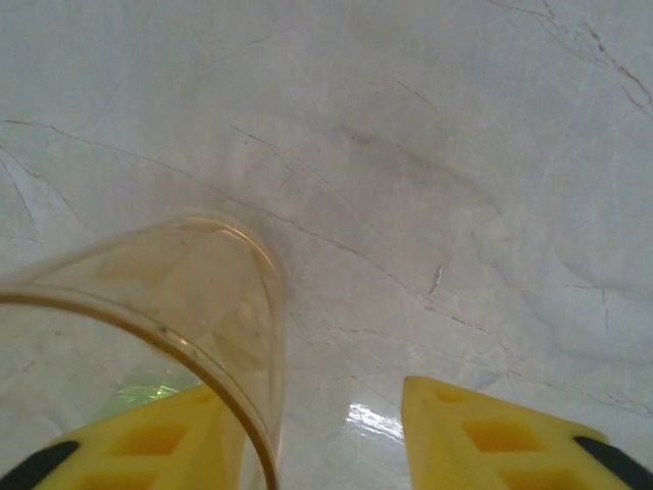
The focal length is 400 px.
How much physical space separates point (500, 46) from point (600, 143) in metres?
0.040

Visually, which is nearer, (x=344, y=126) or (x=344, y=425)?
(x=344, y=126)

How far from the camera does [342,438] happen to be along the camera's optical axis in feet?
0.507

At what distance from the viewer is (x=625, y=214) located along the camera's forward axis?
11.8cm

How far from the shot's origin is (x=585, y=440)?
62mm

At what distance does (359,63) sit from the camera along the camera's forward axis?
116 mm

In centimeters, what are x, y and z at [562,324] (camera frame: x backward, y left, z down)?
(-13.0, -7.9, 2.6)

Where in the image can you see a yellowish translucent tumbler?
(173, 306)

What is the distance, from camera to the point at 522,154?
0.118 meters

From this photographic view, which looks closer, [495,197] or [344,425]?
[495,197]

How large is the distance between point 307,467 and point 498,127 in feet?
0.471

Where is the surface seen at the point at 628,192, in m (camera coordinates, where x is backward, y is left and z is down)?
(-0.117, -0.090, -0.016)

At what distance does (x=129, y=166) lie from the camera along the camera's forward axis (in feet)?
0.442

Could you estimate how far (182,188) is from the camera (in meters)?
0.134

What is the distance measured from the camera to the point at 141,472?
57mm

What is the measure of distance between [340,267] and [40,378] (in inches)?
5.39

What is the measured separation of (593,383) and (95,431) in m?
0.148
